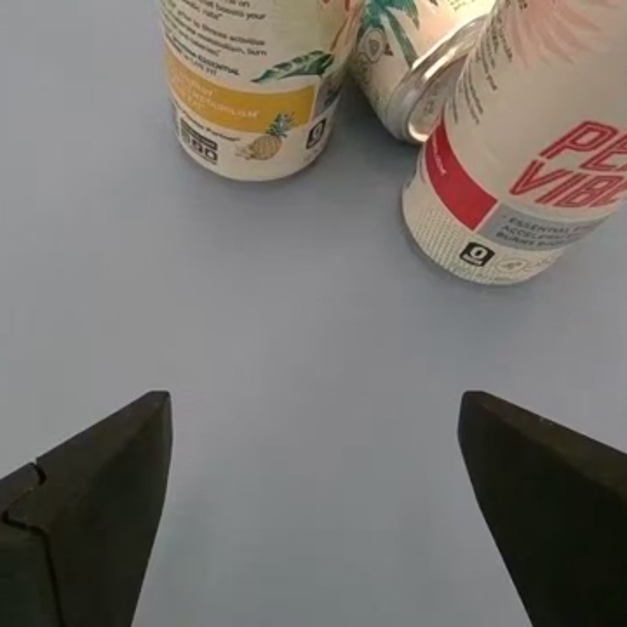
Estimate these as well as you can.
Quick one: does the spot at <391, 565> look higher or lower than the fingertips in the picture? lower
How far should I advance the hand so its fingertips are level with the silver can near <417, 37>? 9.1 cm
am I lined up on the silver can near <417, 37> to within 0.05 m no
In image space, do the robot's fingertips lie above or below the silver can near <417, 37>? below
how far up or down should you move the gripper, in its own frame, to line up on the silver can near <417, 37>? up: 7.7 cm
